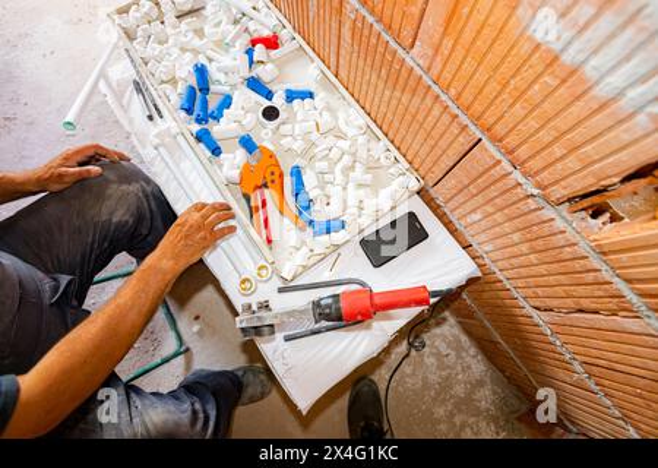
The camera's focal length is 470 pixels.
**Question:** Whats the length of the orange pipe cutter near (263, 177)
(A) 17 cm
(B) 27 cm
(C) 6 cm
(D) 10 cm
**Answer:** B

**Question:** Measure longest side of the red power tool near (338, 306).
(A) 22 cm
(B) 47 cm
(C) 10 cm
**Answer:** B

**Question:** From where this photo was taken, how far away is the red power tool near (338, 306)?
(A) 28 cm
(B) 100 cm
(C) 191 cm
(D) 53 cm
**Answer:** B

